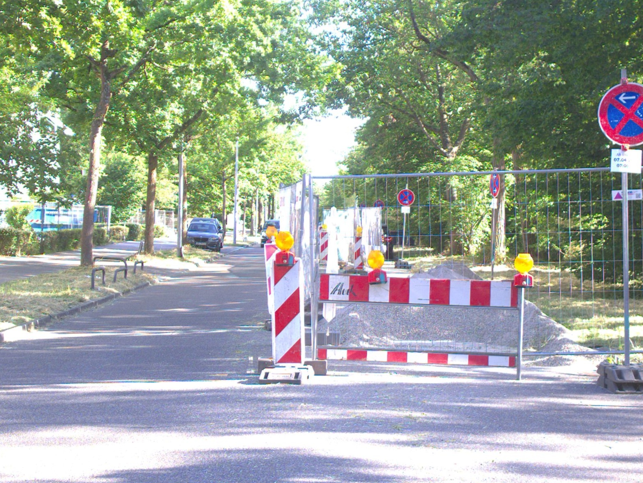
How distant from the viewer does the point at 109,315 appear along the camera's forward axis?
2399cm

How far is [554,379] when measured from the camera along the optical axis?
47.4 ft

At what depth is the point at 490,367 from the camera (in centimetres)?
1405

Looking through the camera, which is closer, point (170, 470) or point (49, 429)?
point (170, 470)

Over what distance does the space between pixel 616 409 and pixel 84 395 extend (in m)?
4.75

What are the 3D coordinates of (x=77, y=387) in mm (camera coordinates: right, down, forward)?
(-2344, 1388, 13515)

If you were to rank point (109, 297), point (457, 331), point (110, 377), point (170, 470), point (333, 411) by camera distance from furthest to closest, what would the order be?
point (109, 297) > point (457, 331) > point (110, 377) > point (333, 411) > point (170, 470)

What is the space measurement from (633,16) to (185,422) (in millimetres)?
13124

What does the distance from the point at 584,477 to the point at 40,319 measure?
13.6m

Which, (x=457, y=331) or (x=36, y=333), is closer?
(x=457, y=331)

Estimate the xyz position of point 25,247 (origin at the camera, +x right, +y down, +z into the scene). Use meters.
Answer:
(-10.48, 0.19, 49.80)

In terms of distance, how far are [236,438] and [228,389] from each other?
10.2 ft

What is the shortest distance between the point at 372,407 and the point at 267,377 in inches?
97.0

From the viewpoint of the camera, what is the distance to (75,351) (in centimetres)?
1744

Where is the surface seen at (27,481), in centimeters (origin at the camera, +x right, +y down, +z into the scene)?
(-177, 143, 846)

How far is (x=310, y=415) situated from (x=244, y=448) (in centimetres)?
171

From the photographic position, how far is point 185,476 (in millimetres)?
8583

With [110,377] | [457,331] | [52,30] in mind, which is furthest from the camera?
[52,30]

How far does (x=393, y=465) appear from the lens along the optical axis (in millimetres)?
8924

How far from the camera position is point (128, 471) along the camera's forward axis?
28.8 ft

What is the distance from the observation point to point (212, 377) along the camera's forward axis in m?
14.2

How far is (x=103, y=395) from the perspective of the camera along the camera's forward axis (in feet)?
42.3
